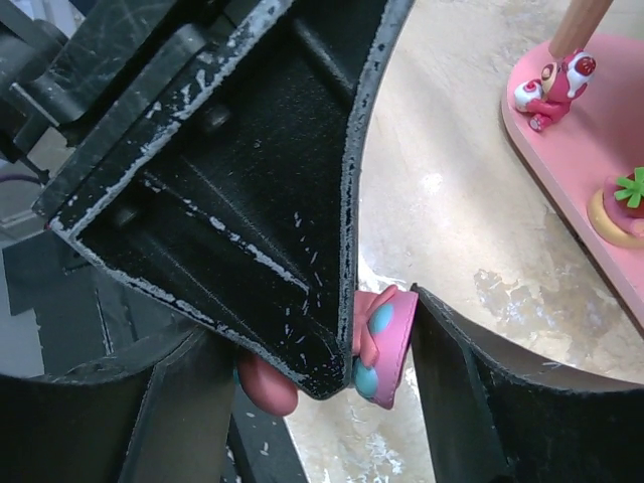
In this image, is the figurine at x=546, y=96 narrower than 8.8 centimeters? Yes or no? Yes.
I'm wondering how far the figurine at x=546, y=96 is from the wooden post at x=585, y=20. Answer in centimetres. 8.0 centimeters.
